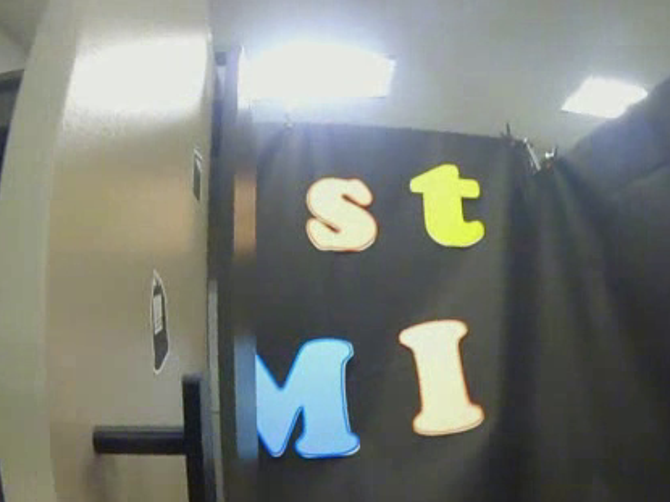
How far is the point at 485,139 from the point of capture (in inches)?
63.83

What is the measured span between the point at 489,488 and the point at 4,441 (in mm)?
1115

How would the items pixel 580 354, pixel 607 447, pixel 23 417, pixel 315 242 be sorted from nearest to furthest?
pixel 23 417
pixel 607 447
pixel 580 354
pixel 315 242

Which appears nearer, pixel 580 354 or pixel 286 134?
pixel 580 354

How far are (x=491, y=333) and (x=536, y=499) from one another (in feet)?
1.53

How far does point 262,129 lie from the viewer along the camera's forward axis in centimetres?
158.4

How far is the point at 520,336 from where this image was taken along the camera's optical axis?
3.954ft

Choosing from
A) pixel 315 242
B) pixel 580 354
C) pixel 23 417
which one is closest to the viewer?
pixel 23 417

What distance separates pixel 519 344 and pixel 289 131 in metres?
0.98

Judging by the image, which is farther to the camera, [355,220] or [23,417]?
[355,220]

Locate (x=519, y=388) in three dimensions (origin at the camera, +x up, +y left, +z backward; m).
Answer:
(-0.352, -0.443, -1.124)

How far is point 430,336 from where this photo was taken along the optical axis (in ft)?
3.92

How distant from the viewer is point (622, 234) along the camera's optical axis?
1051 millimetres

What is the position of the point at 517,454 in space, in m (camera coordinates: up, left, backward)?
(-0.503, -0.425, -1.027)

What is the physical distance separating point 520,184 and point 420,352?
71.9 centimetres

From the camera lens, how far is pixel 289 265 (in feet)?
4.20

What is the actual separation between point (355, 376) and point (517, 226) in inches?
27.27

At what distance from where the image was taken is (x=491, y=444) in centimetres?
103.9

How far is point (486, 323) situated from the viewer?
4.016 ft

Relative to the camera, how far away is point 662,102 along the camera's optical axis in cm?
96.6

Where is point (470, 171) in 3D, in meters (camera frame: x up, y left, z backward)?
(0.287, -0.412, -1.529)

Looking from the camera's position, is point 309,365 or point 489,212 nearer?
point 309,365

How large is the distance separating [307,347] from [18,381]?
104.7 cm
